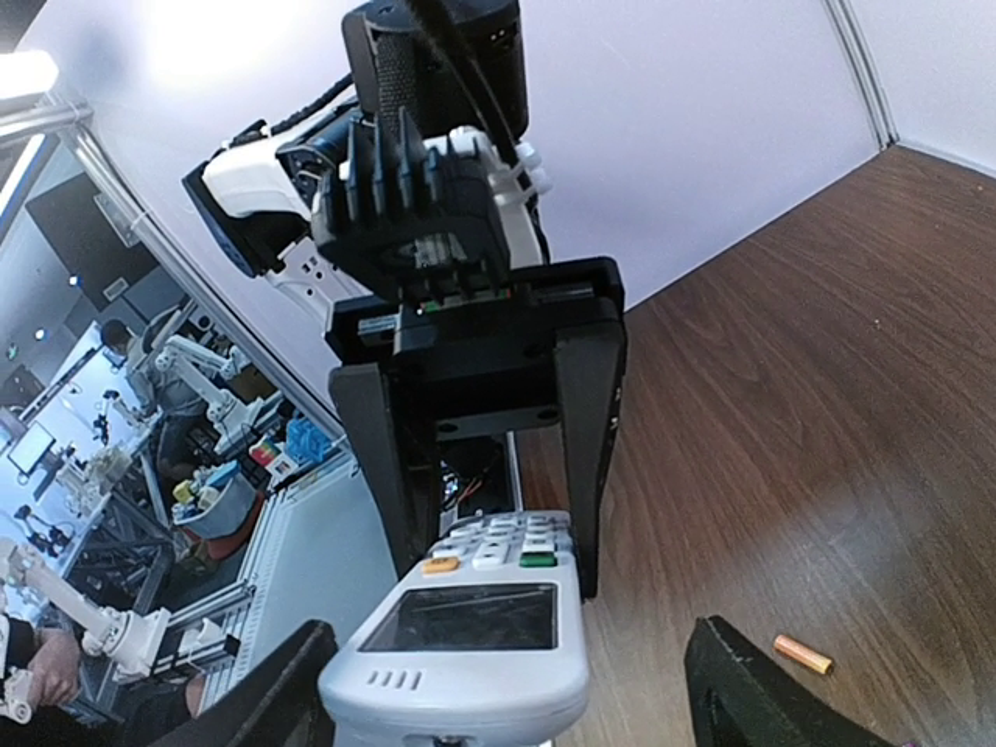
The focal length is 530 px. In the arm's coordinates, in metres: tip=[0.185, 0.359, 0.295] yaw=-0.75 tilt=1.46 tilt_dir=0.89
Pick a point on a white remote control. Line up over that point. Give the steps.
White remote control: at (469, 657)
Going straight down, the gripper lands at: (513, 653)
Gap right in the image ≈ 0.002 m
Gap up in the image ≈ -0.008 m
Image right, in the arm's axes = (cos(yaw), sin(yaw)) = (cos(-0.75), sin(-0.75)) = (0.732, -0.682)
Image up, in the arm's axes = (-sin(yaw), cos(yaw)) = (0.682, 0.732)
Move = gap right * image right + gap up * image up = 0.002 * (0.732, -0.682) + (-0.008) * (0.682, 0.732) = (-0.004, -0.007) m
Target = tip + move = (0.185, 0.359) + (-0.004, -0.007) = (0.181, 0.352) m
Length of the move = sqrt((-0.004)^2 + (-0.007)^2) = 0.008 m
Lined up to begin with (within 0.02 m)? 0.008 < 0.02, so yes
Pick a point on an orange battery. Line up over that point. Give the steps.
Orange battery: at (786, 646)
Going straight down, the gripper lands at: (513, 653)
Gap right in the image ≈ 0.038 m
Gap up in the image ≈ 0.096 m
Image right, in the arm's axes = (cos(yaw), sin(yaw)) = (cos(-0.75), sin(-0.75)) = (0.732, -0.682)
Image up, in the arm's axes = (-sin(yaw), cos(yaw)) = (0.682, 0.732)
Move = gap right * image right + gap up * image up = 0.038 * (0.732, -0.682) + 0.096 * (0.682, 0.732) = (0.093, 0.044) m
Target = tip + move = (0.185, 0.359) + (0.093, 0.044) = (0.278, 0.403) m
Length of the move = sqrt(0.093^2 + 0.044^2) = 0.103 m
Lined up to begin with (within 0.02 m)? 0.103 >= 0.02, so no
